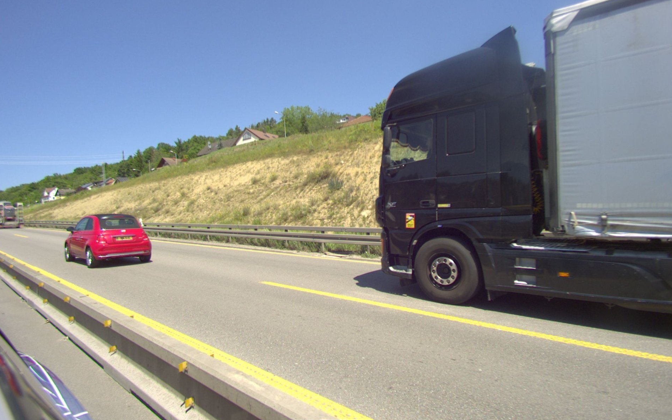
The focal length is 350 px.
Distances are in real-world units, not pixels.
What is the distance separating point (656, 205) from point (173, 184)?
4412cm

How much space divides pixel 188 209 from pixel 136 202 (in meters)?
16.1

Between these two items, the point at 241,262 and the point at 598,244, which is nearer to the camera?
the point at 598,244

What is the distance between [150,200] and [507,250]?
41.9 m

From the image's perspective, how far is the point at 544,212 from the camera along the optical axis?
181 inches

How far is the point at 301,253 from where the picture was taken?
12228mm

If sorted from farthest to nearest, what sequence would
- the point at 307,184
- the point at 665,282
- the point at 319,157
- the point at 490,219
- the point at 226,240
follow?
the point at 319,157 → the point at 307,184 → the point at 226,240 → the point at 490,219 → the point at 665,282

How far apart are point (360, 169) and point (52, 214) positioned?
223 feet

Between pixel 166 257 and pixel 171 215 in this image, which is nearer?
pixel 166 257

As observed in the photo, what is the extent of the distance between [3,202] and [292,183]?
4440cm

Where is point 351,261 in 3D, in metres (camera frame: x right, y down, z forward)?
(0.43, 1.45, 10.23)

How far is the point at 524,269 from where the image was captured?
4.77 m

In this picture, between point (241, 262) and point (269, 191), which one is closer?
point (241, 262)

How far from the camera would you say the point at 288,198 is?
2308 cm

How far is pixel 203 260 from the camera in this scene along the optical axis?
36.5 feet

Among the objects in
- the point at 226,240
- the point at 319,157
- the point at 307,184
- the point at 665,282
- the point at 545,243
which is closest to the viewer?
the point at 665,282

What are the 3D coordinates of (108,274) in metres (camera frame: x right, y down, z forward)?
(-5.66, 1.56, 8.64)

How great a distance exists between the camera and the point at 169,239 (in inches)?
391

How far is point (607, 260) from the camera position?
4.30m

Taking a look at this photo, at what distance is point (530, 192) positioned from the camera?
4.74 metres

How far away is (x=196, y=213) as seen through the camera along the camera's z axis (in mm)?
28499

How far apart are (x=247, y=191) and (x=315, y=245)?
1625 cm

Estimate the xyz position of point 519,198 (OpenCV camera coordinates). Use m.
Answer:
(2.49, -0.15, 4.83)
